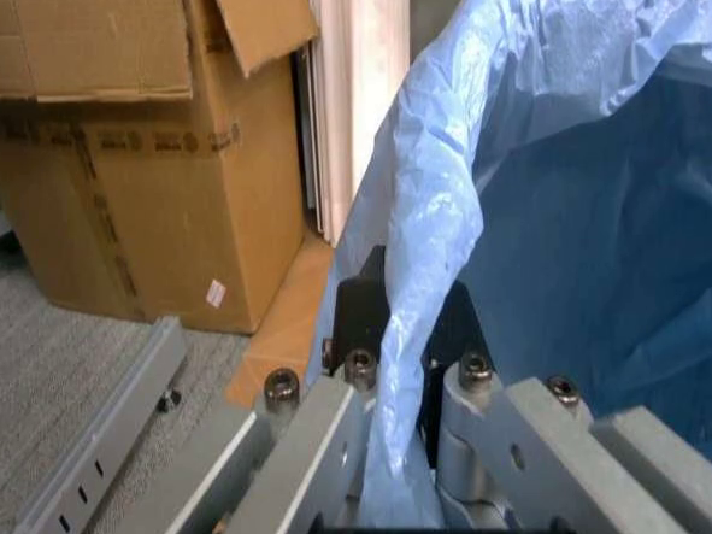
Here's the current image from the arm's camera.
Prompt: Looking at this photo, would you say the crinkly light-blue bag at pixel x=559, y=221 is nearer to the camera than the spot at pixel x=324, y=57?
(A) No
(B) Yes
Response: B

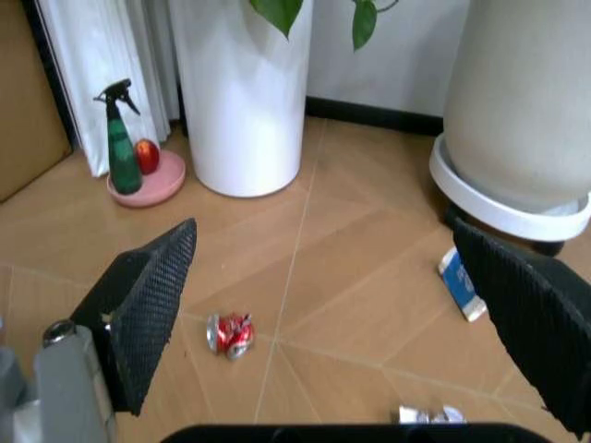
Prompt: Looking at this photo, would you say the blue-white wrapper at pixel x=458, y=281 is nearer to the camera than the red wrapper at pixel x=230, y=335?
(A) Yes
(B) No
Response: B

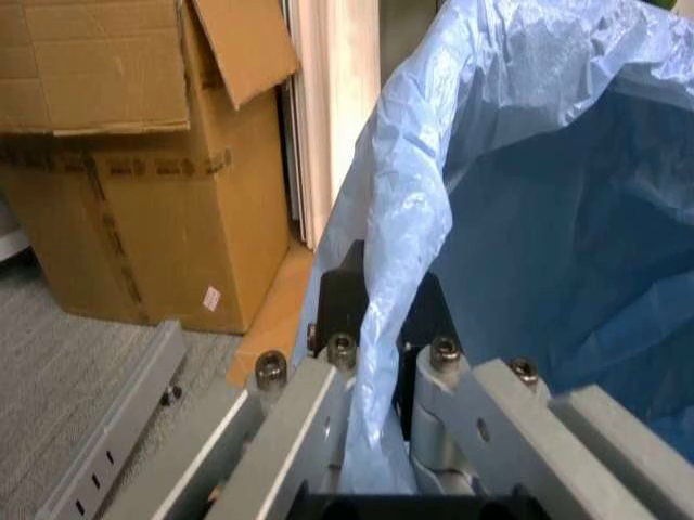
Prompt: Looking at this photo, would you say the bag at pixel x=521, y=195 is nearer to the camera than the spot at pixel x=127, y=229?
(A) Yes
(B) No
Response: A

